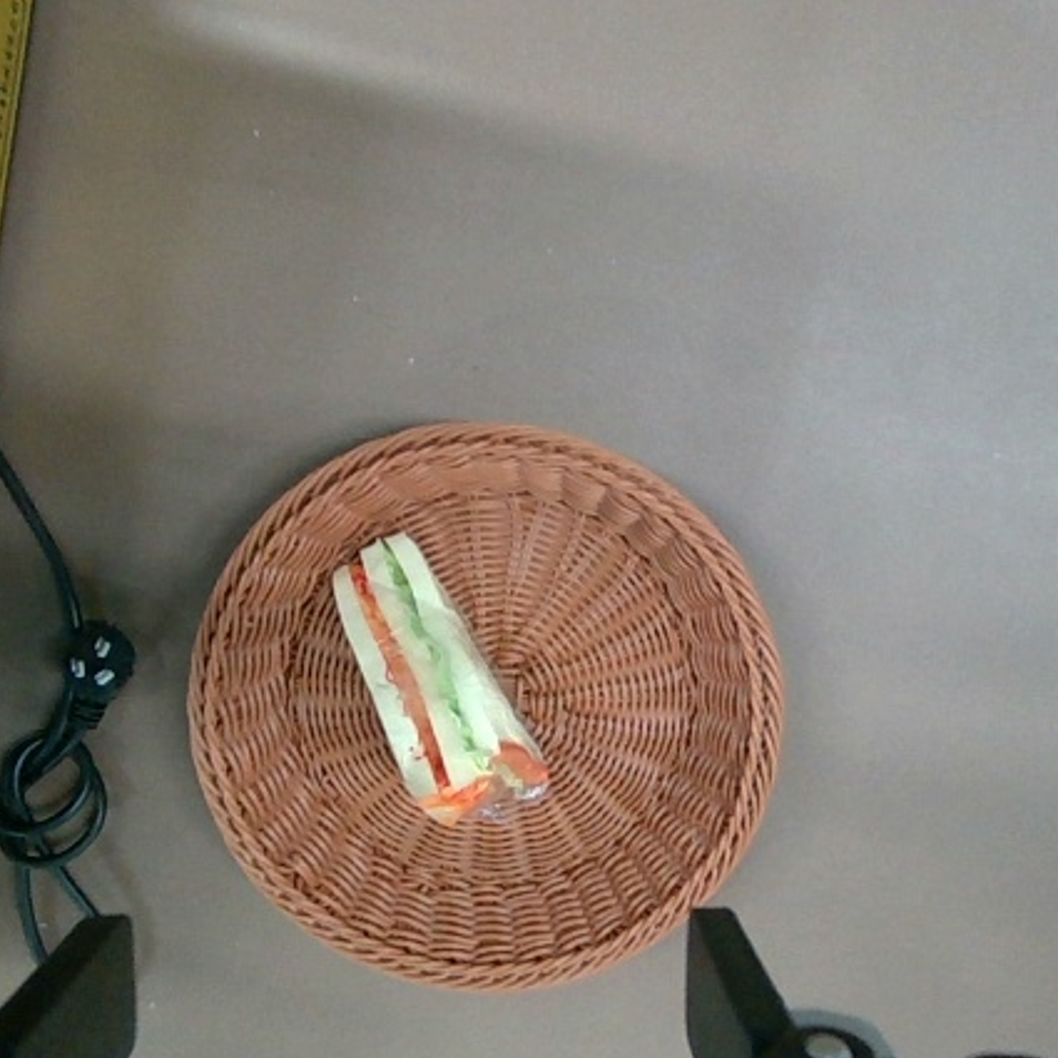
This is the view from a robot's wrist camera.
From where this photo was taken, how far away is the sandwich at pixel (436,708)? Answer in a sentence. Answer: The sandwich at pixel (436,708) lies at roughly 42.7 centimeters from the camera.
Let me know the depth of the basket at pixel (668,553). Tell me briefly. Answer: The depth of the basket at pixel (668,553) is 48.9 centimeters.
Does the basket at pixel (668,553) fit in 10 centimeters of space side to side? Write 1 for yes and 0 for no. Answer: 0
